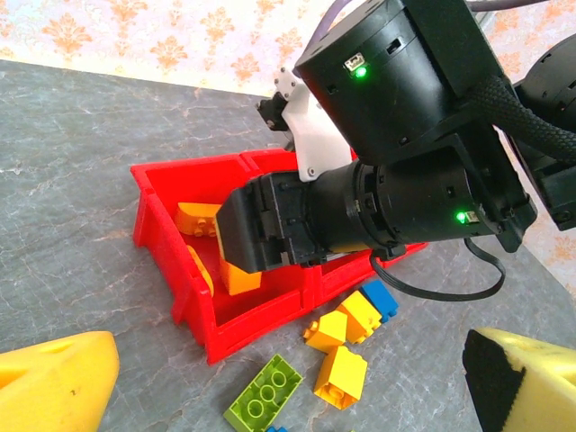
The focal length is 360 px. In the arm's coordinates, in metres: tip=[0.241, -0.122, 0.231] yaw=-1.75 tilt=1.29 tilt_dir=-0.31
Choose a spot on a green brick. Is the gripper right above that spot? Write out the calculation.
Green brick: at (256, 407)
Spot straight below the gripper: below the picture
Error right in the picture ~ 0.062 m
Error up in the picture ~ 0.055 m
Picture right, in the arm's axes = (cos(yaw), sin(yaw)) = (cos(-1.75), sin(-1.75)) = (-0.178, -0.984)
Picture up, in the arm's axes = (-sin(yaw), cos(yaw)) = (0.984, -0.178)
Move = error right * picture right + error up * picture up = 0.062 * (-0.178, -0.984) + 0.055 * (0.984, -0.178) = (0.043, -0.071) m
Goal = tip + move = (0.241, -0.122) + (0.043, -0.071) = (0.284, -0.193) m
Length of the move = sqrt(0.043**2 + (-0.071)**2) = 0.083 m
Lined up (within 0.02 m)? 0.083 >= 0.02, so no
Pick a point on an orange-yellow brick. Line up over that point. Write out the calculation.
Orange-yellow brick: at (364, 319)
Spot straight below the gripper: below the picture
Error right in the picture ~ 0.167 m
Error up in the picture ~ 0.149 m
Picture right, in the arm's axes = (cos(yaw), sin(yaw)) = (cos(-1.75), sin(-1.75)) = (-0.178, -0.984)
Picture up, in the arm's axes = (-sin(yaw), cos(yaw)) = (0.984, -0.178)
Move = error right * picture right + error up * picture up = 0.167 * (-0.178, -0.984) + 0.149 * (0.984, -0.178) = (0.117, -0.191) m
Goal = tip + move = (0.241, -0.122) + (0.117, -0.191) = (0.358, -0.313) m
Length of the move = sqrt(0.117**2 + (-0.191)**2) = 0.224 m
Already lined up (within 0.02 m)? 0.224 >= 0.02, so no
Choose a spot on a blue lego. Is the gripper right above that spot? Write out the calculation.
Blue lego: at (374, 292)
Spot straight below the gripper: below the picture
Error right in the picture ~ 0.188 m
Error up in the picture ~ 0.187 m
Picture right, in the arm's axes = (cos(yaw), sin(yaw)) = (cos(-1.75), sin(-1.75)) = (-0.178, -0.984)
Picture up, in the arm's axes = (-sin(yaw), cos(yaw)) = (0.984, -0.178)
Move = error right * picture right + error up * picture up = 0.188 * (-0.178, -0.984) + 0.187 * (0.984, -0.178) = (0.151, -0.218) m
Goal = tip + move = (0.241, -0.122) + (0.151, -0.218) = (0.392, -0.340) m
Length of the move = sqrt(0.151**2 + (-0.218)**2) = 0.265 m
Lined up (within 0.02 m)? 0.265 >= 0.02, so no
